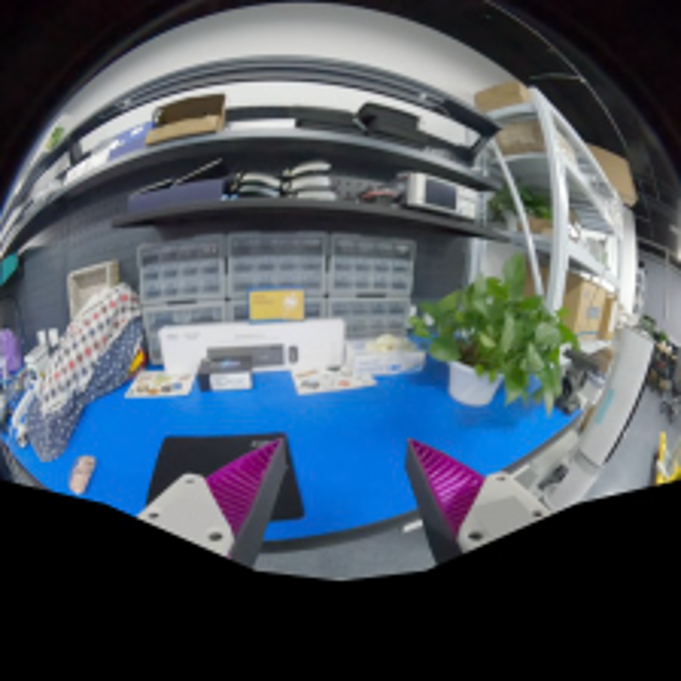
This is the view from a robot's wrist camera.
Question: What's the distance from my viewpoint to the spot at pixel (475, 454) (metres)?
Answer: approx. 0.441 metres

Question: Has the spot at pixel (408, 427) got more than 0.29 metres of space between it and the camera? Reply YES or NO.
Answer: YES

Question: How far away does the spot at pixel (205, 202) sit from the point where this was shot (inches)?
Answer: approx. 19.2 inches

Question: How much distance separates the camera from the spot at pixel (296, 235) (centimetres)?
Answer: approx. 70.1 centimetres

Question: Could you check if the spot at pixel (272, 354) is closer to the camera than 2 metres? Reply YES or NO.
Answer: YES

